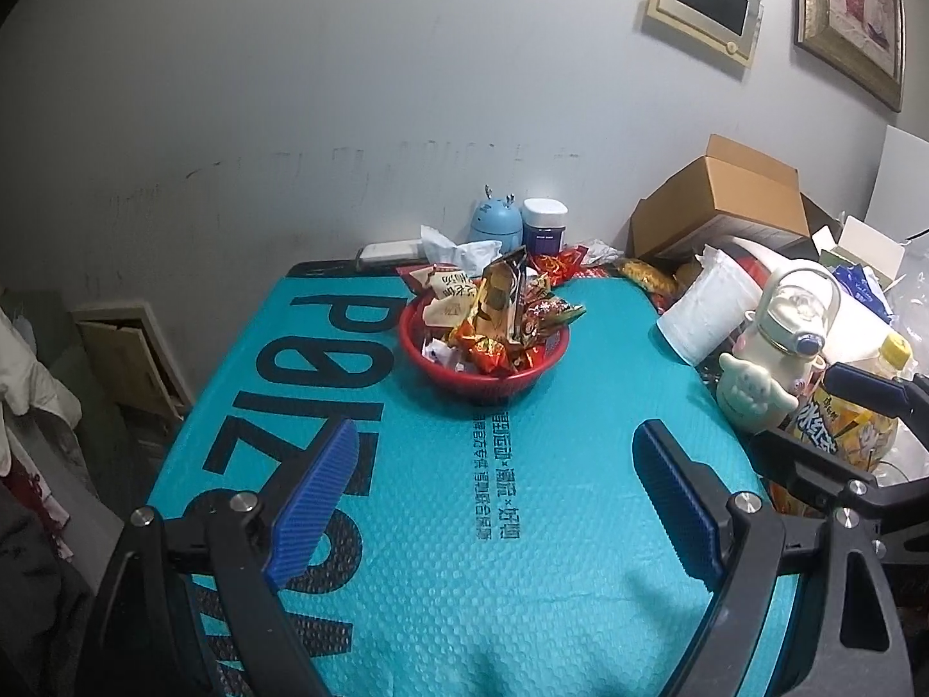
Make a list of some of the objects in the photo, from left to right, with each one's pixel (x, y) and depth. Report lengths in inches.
- snack package: [417, 278]; 16.3 in
- snack package: [436, 350]; 15.1 in
- snack package: [444, 284]; 15.7 in
- snack package: [448, 311]; 15.6 in
- red plastic basket: [481, 388]; 14.1 in
- snack package: [490, 355]; 13.7 in
- snack package: [495, 313]; 15.3 in
- blue cartoon humidifier: [500, 219]; 23.3 in
- snack package: [531, 357]; 15.4 in
- snack package: [537, 286]; 16.3 in
- snack package: [545, 314]; 15.3 in
- snack package: [560, 268]; 23.0 in
- snack package: [652, 281]; 22.4 in
- brown cardboard box: [736, 188]; 18.2 in

